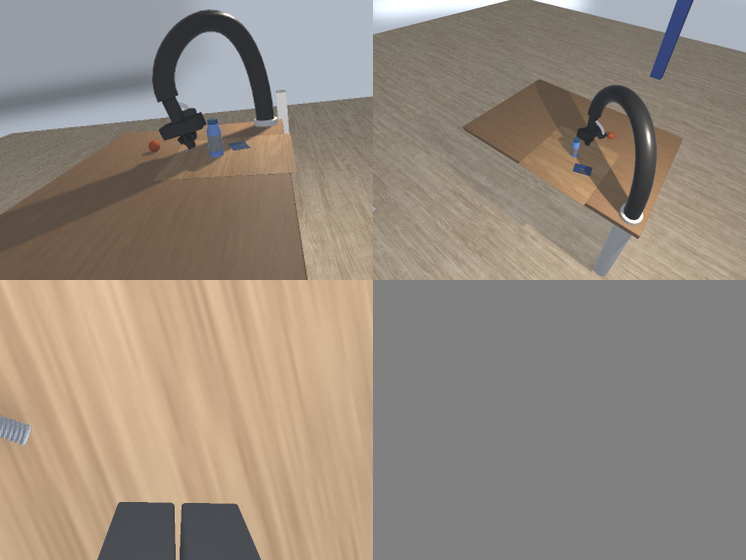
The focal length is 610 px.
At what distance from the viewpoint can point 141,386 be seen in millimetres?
111

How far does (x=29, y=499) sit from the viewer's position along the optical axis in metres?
0.111

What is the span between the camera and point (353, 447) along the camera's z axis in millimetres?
129

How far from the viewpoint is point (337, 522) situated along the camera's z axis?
0.440 feet

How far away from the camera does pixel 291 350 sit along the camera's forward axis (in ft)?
0.387

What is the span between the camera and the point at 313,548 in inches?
5.29

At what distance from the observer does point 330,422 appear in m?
0.126

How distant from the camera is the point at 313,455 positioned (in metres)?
0.127
